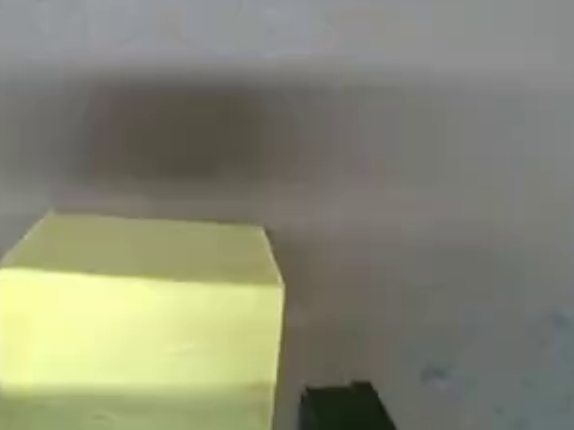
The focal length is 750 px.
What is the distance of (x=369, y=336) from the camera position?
226 millimetres

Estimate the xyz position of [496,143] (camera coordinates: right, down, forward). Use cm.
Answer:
(5.9, -2.1, 22.0)

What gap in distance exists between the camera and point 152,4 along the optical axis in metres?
0.200

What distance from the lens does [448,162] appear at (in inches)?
8.62

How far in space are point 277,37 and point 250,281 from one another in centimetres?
7.9

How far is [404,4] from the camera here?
8.21 inches

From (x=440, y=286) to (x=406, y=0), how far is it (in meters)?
0.083

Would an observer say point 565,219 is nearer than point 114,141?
No

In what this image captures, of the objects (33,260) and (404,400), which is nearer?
(33,260)

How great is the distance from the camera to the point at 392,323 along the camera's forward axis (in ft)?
0.742

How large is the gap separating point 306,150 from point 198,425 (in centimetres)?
8.6

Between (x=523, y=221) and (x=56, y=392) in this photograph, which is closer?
(x=56, y=392)

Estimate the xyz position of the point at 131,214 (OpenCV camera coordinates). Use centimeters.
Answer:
(-4.5, 0.0, 21.0)

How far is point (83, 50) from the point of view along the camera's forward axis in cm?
19.9

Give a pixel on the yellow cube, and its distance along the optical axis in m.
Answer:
[133,375], 0.156 m

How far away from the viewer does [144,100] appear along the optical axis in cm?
20.4

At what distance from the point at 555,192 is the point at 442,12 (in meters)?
0.062

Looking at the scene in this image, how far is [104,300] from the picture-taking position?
15.2cm
